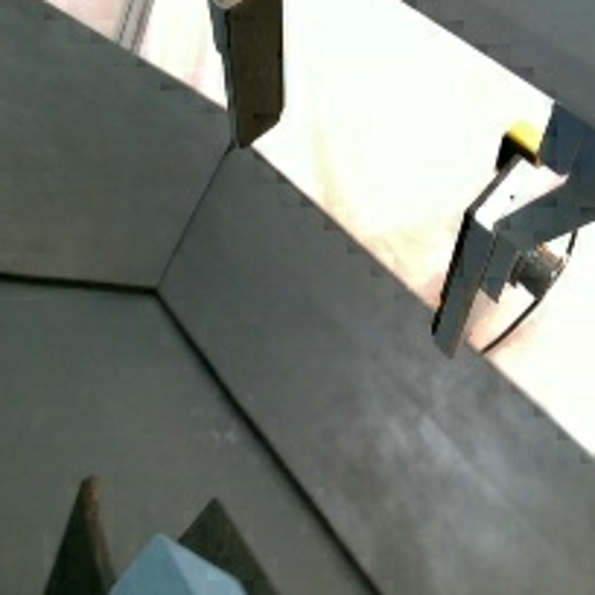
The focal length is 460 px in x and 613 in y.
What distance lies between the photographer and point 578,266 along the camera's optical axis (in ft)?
1.57

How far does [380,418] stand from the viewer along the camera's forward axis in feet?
1.39

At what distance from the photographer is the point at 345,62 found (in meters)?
0.67

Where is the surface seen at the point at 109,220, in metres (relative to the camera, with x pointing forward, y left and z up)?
(0.484, 0.196, 0.060)

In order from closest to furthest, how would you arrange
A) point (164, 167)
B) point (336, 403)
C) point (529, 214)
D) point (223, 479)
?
point (529, 214) < point (223, 479) < point (336, 403) < point (164, 167)

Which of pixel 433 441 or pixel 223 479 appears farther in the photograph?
pixel 433 441

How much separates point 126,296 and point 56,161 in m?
0.12

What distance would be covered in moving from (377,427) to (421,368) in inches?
2.60

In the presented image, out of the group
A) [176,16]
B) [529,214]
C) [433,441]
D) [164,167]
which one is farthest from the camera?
[176,16]

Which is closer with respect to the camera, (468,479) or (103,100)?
(468,479)

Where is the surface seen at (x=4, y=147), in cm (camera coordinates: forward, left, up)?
(40.8, 25.7, 9.9)

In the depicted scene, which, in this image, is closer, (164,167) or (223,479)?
(223,479)

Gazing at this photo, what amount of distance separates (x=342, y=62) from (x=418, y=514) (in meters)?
0.49

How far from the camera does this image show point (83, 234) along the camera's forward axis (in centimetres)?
46.0

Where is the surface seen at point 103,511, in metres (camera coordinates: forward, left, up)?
(0.289, 0.122, -0.101)

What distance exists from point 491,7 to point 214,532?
0.27 meters

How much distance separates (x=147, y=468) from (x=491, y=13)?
0.32 m

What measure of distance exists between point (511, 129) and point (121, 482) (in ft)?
1.44

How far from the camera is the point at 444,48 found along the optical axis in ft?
1.96

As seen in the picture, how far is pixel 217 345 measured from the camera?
1.578 feet

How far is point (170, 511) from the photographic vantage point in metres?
0.32

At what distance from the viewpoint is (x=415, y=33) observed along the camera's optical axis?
61.9 centimetres

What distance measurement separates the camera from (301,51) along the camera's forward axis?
27.78 inches
